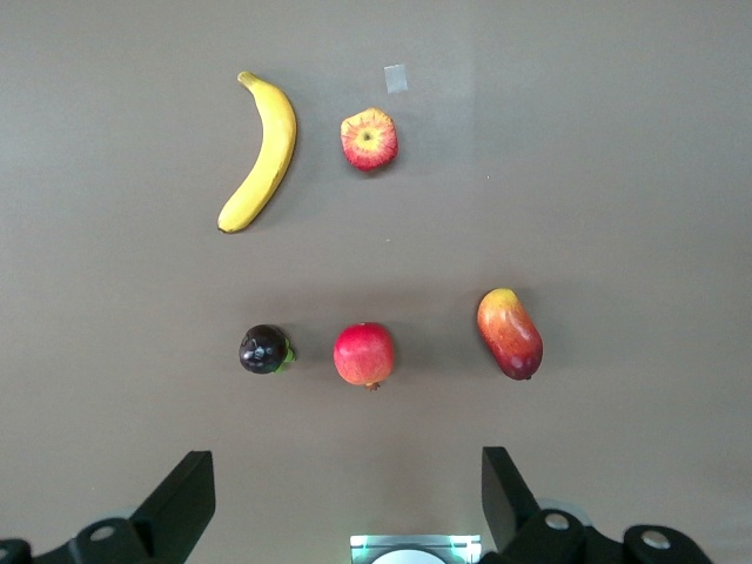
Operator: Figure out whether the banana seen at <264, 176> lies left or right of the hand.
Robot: Confirmed: left.
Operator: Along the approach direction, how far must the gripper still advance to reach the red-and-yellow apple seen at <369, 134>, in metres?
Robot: 0.354 metres forward.
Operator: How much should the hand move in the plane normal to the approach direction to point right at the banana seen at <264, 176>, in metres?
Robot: The gripper should go 0.127 metres left and 0.160 metres up.
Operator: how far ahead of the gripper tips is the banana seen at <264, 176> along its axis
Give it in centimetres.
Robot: 39.4 centimetres from the fingertips.
